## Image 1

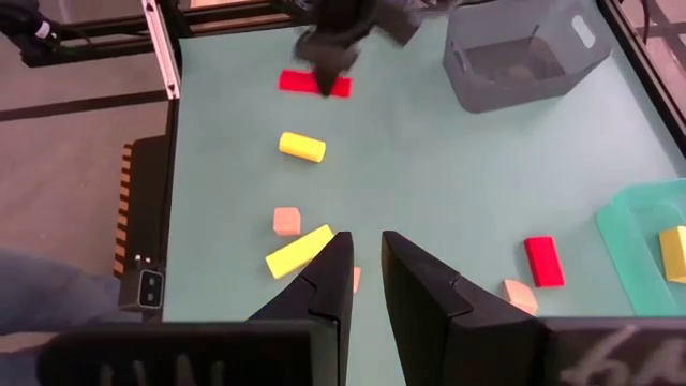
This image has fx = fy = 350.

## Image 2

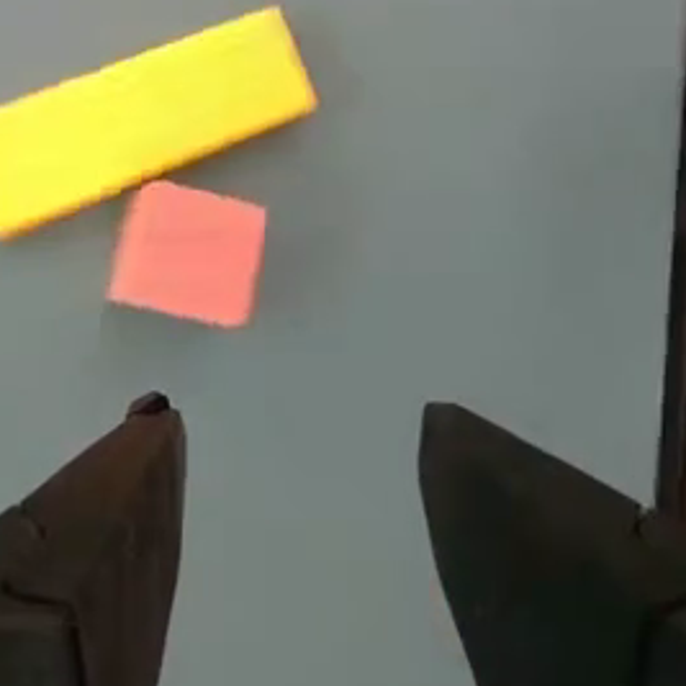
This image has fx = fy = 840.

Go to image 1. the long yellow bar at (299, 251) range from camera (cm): 43.9
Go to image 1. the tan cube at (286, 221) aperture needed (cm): 3.5
